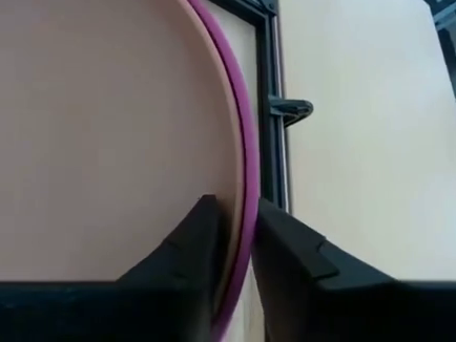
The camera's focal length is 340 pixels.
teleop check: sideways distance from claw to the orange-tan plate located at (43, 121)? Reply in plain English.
From here, 7.8 centimetres left.
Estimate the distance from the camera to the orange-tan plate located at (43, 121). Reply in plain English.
About 14.2 centimetres from the camera.
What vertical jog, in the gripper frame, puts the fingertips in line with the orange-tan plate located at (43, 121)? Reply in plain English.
It's 2.0 centimetres up.
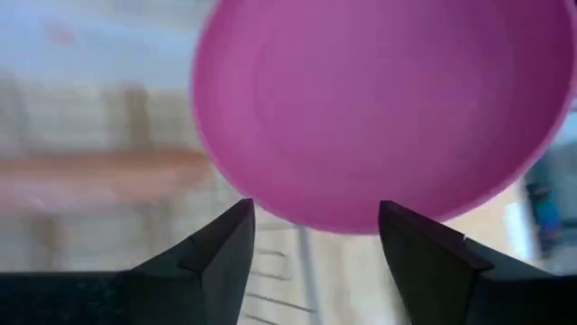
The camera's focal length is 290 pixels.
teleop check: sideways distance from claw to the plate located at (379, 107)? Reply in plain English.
From here, 4.6 centimetres right.
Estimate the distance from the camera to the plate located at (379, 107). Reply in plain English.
About 19.4 centimetres from the camera.
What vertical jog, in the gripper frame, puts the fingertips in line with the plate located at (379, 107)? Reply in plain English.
It's 2.3 centimetres up.
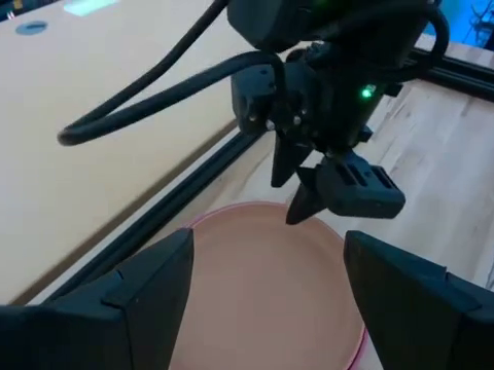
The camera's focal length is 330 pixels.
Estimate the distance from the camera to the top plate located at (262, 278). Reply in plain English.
About 35.5 centimetres from the camera.
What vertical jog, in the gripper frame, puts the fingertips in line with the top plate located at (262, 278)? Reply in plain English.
It's 15.6 centimetres down.
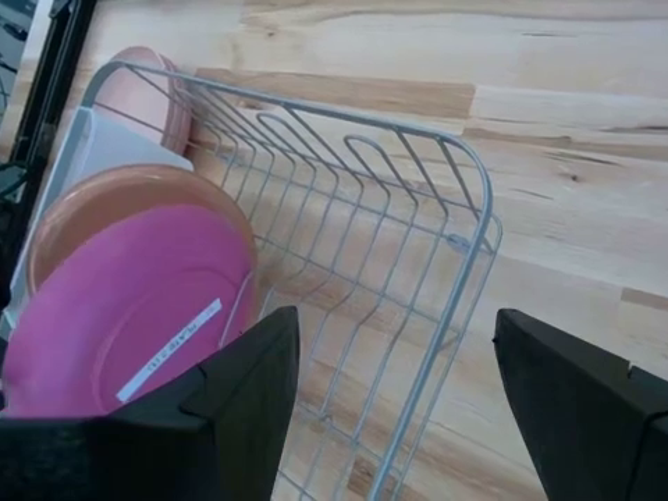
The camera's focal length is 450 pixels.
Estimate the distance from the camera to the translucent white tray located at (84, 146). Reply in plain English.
About 35.6 centimetres from the camera.
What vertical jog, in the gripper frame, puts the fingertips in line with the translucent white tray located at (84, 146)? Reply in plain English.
It's 1.0 centimetres up.
